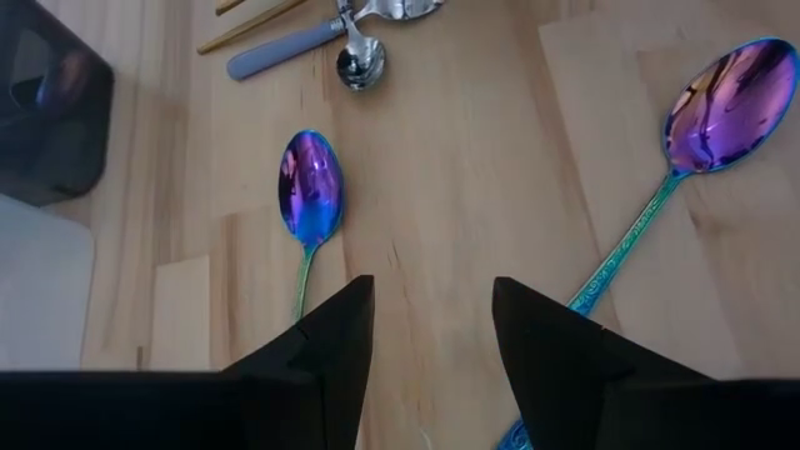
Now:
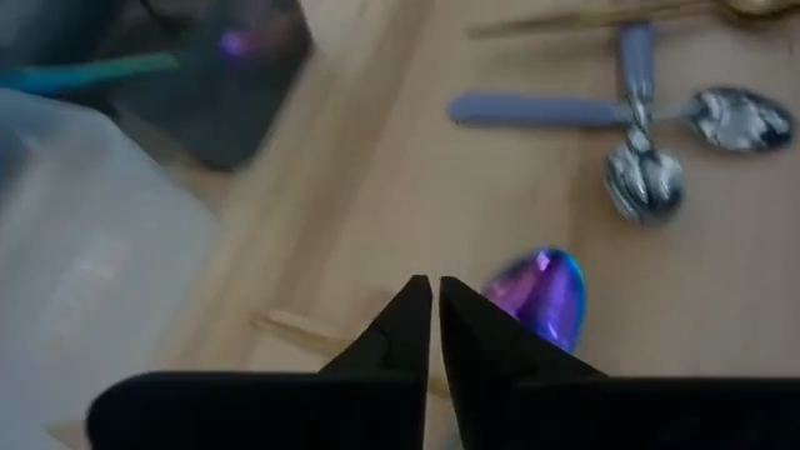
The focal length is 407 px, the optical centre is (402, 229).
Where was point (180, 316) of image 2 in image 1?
[93, 305]
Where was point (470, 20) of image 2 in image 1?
[223, 3]
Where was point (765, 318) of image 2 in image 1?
[458, 114]
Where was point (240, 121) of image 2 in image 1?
[74, 148]
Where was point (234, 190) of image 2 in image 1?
[97, 202]
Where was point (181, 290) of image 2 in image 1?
[86, 288]
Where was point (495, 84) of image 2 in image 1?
[254, 42]
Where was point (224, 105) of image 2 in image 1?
[51, 139]
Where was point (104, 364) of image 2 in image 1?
[49, 364]
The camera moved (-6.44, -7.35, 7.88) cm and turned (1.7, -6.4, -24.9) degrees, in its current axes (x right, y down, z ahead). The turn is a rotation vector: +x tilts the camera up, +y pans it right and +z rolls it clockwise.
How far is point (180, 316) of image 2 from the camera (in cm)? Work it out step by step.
In image 1: (93, 305)
Lens distortion: small
Corrected for the turn = (93, 305) rotated by (-1.7, 6.4, 24.9) degrees = (153, 193)
Shift in y = 193 - 316 = -123 px
Pixels from centre = 193 - 229 = -36 px
Depth = (focal length * move down - pixels from centre * move ahead) / shift = (407 * (-7.35) - (-36) * 7.88) / (-123) = (-2991.45 - (-283.68)) / (-123) = -2707.77 / (-123) = 22.0 cm
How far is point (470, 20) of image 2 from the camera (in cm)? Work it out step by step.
In image 1: (223, 3)
Lens distortion: small
Corrected for the turn = (223, 3) rotated by (-1.7, 6.4, 24.9) degrees = (378, -18)
Shift in x = 378 - 470 = -92 px
Pixels from centre = 378 - 402 = -24 px
Depth = (focal length * move right - pixels from centre * move ahead) / shift = (407 * (-6.44) - (-24) * 7.88) / (-92) = (-2621.08 - (-189.12)) / (-92) = -2431.96 / (-92) = 26.4 cm
